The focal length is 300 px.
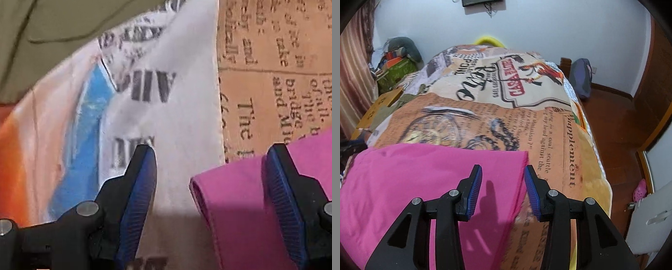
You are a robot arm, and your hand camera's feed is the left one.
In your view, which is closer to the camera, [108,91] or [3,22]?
[108,91]

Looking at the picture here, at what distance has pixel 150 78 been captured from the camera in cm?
15.6

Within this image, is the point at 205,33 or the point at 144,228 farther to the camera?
the point at 205,33

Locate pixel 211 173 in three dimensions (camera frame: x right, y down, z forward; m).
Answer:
(0.018, 0.015, 0.116)

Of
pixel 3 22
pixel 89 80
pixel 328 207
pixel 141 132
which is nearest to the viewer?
pixel 328 207

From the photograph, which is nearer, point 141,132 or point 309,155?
point 309,155

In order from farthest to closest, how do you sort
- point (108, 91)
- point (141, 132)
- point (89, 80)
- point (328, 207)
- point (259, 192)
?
point (89, 80) > point (108, 91) > point (141, 132) > point (259, 192) > point (328, 207)

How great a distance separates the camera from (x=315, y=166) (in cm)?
11.0

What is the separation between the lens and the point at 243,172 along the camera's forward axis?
11.6 cm

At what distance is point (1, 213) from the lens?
18.8cm

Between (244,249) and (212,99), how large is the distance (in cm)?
8.2

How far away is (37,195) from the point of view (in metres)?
0.185

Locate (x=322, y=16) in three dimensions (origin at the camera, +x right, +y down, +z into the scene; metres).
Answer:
(0.108, -0.080, 0.174)

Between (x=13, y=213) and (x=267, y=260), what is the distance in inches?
6.75

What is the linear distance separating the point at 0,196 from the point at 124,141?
115 mm

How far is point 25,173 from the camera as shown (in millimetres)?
197

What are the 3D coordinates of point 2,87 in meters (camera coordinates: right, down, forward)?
(-0.142, -0.034, 0.228)

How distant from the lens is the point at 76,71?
20.9 cm

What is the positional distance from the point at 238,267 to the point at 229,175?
0.120 ft

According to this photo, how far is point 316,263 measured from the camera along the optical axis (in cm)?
6.6

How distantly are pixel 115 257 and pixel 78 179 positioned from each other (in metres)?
0.079

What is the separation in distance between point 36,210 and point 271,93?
16.5 cm

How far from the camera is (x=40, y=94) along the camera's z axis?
20.5 centimetres
